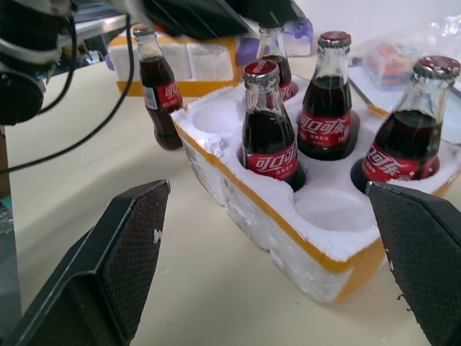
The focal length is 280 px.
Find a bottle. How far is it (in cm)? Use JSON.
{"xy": [269, 143], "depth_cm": 23.7}
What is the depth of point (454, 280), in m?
0.06
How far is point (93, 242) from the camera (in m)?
0.06
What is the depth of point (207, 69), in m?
0.52
